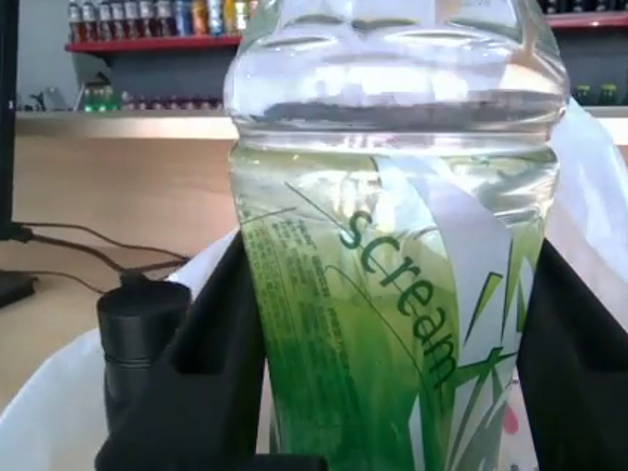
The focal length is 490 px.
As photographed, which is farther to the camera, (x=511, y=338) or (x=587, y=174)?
(x=587, y=174)

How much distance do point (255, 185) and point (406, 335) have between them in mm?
37

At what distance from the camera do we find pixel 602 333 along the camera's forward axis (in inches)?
3.18

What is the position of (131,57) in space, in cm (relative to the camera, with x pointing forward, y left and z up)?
(222.6, 81.2, 79.9)

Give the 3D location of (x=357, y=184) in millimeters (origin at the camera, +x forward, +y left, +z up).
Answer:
(77, -7, 8)

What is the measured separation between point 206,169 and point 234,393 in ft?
1.601

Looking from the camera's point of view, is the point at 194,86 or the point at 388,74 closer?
the point at 388,74

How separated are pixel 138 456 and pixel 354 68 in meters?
0.066

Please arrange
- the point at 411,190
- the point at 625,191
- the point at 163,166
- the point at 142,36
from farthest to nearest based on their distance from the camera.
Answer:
1. the point at 142,36
2. the point at 163,166
3. the point at 625,191
4. the point at 411,190

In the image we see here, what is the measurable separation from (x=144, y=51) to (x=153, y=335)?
7.521 feet

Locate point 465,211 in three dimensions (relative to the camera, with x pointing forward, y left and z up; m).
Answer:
(0.078, -0.025, 0.004)

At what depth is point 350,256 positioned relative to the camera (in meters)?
0.080

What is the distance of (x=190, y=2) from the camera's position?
6.462ft

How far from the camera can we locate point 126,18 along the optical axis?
2028 mm

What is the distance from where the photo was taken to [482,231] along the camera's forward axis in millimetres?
80

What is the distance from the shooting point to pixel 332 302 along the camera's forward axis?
0.084 metres

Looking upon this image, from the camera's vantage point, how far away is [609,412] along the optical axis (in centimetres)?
6.7

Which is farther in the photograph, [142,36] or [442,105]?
[142,36]

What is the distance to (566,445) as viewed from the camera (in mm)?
75

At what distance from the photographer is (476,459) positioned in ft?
0.314

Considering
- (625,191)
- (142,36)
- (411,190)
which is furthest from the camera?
(142,36)

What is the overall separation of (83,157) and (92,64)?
6.611 feet
